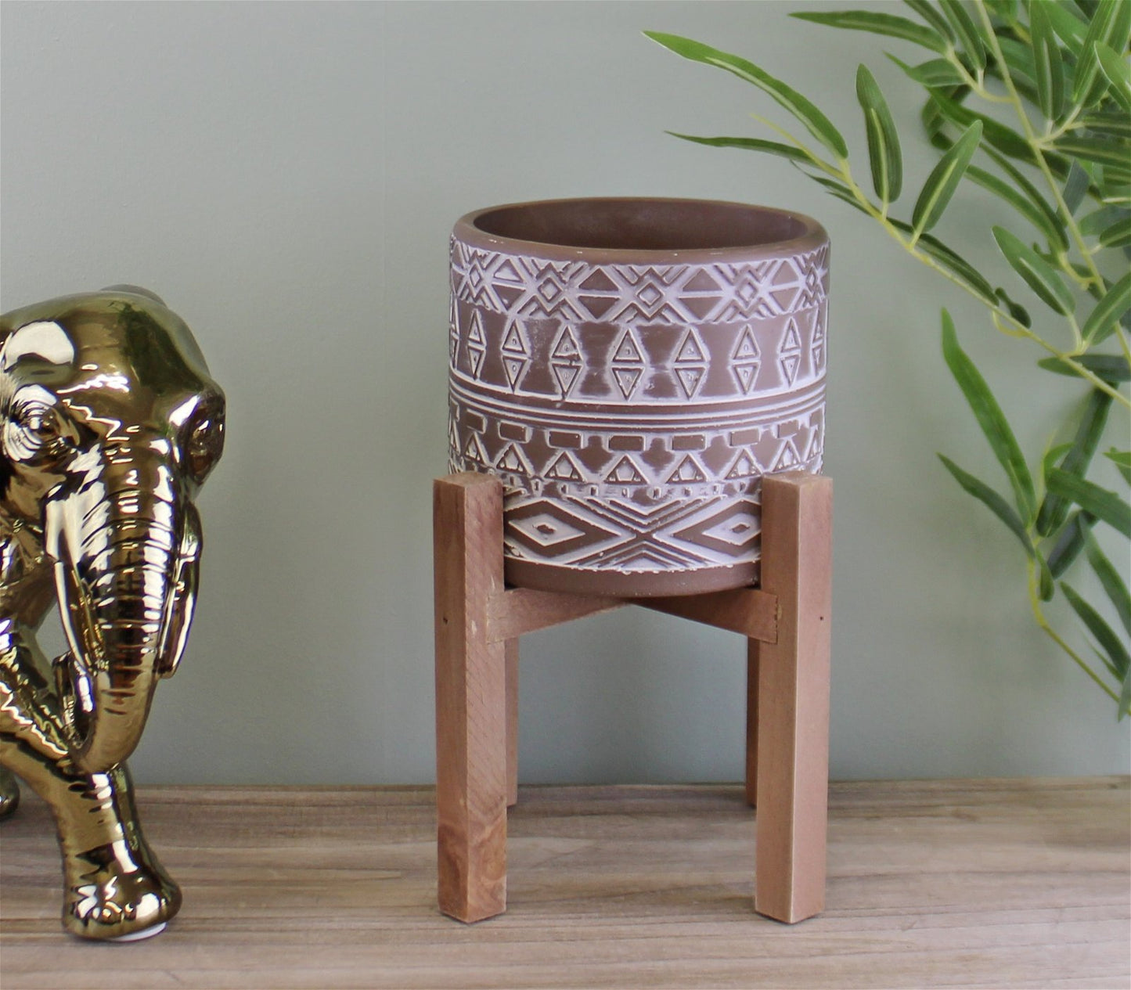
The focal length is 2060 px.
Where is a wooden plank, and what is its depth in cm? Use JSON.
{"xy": [795, 700], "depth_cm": 71.3}
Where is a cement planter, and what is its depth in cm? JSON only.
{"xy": [635, 383], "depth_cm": 68.1}
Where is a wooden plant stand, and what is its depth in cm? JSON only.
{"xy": [742, 611], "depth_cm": 72.3}
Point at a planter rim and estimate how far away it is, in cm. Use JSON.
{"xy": [646, 257], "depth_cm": 67.3}
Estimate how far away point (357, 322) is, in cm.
84.1
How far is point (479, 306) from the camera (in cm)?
70.1
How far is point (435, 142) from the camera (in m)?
0.826
